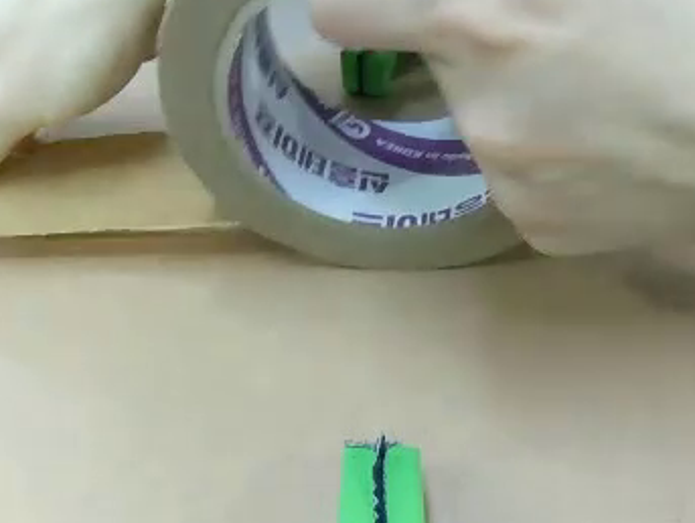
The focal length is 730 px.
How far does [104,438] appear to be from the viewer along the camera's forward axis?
17.8cm

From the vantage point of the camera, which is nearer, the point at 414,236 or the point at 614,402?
the point at 614,402

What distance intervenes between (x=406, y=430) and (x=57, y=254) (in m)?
0.146

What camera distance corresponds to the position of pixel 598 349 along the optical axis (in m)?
0.190

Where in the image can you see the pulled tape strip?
[80,205]

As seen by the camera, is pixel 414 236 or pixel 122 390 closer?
pixel 122 390

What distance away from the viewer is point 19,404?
20.2 cm

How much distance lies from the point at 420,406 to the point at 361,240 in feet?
0.211

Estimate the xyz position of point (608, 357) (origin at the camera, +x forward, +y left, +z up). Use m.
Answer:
(0.188, -0.070, -0.025)

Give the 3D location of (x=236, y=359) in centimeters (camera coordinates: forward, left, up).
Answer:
(18.9, 2.9, -2.5)

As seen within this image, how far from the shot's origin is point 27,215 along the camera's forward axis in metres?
0.249

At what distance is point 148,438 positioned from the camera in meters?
0.175

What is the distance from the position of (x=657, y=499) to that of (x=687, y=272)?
0.079m

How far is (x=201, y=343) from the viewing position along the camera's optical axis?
7.67 inches

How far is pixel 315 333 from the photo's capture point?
208mm

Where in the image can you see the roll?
(302, 84)

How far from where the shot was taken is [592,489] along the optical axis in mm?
160

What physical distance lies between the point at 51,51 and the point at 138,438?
13.4cm
